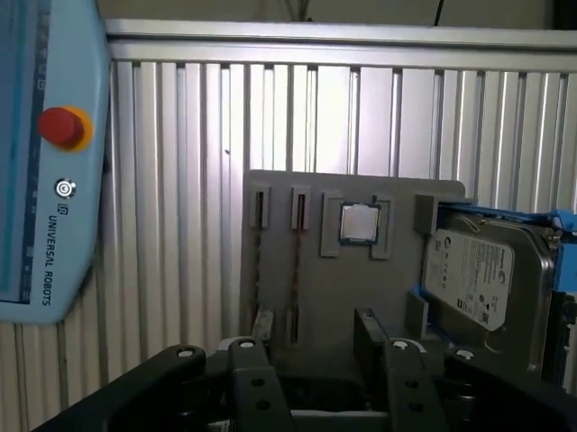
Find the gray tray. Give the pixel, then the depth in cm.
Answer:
(361, 298), 33.9 cm

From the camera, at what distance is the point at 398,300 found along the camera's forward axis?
0.341 m

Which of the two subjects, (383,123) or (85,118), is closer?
(85,118)

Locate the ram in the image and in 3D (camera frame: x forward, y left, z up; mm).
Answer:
(295, 265), at (333, -6, -42)

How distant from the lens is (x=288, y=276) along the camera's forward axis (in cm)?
33.4

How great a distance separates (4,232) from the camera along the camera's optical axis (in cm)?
30.1

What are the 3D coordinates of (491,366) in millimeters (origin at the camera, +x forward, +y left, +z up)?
(101, -58, -42)

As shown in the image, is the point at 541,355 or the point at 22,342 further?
the point at 22,342

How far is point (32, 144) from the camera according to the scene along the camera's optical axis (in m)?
0.293

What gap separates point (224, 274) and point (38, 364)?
0.204m

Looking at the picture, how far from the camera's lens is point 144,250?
336mm

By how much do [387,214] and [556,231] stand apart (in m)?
0.145

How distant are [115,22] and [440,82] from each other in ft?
0.978

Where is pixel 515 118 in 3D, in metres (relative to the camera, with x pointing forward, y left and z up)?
(0.335, -0.214, 0.097)

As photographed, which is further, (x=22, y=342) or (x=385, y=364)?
(x=22, y=342)

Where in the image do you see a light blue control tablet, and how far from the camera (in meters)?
(44, 154), 0.292 meters

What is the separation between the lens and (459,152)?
336mm

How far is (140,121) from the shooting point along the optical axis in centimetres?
32.4

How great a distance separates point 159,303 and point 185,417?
0.846 ft

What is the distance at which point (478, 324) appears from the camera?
0.247 metres
